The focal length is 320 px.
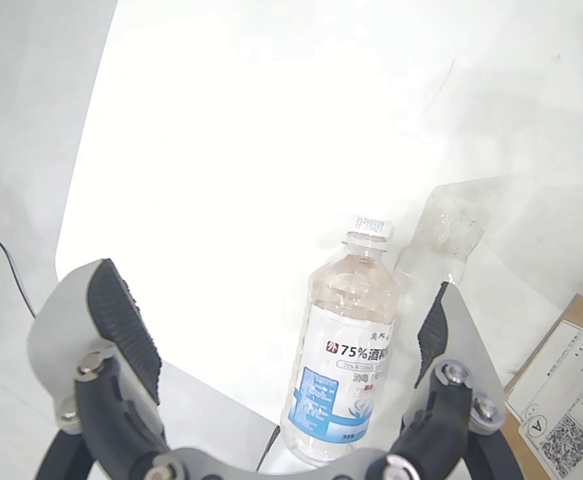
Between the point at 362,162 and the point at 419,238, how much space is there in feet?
0.235

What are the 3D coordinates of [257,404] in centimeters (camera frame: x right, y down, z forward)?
(-3.2, 15.6, 28.3)

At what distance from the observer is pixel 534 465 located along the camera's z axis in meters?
0.168

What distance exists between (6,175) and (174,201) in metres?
1.224

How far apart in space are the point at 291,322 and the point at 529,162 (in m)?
0.213

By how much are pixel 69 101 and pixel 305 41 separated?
1076 millimetres

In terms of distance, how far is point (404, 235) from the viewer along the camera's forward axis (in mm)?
243

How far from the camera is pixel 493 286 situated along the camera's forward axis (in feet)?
0.761

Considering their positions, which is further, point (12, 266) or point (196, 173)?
point (12, 266)

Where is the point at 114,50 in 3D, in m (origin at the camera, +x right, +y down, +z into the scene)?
(-0.157, -0.169, 0.280)

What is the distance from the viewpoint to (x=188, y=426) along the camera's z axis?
997 mm

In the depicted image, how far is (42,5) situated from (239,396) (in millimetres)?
1379

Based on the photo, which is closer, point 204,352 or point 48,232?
point 204,352

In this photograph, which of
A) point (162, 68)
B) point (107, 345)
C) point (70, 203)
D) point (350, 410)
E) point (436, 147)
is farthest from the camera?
point (70, 203)

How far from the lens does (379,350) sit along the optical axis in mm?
200

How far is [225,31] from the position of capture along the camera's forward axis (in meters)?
0.257

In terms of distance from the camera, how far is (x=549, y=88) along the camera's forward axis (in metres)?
0.213

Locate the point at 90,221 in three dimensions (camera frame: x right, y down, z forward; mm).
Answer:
(-200, -19, 304)

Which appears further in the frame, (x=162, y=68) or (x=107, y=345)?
(x=162, y=68)

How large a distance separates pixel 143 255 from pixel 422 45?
0.285 m

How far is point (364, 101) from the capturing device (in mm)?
240

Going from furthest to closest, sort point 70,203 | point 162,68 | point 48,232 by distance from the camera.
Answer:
point 48,232 → point 70,203 → point 162,68

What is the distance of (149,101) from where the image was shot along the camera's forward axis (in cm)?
27.7
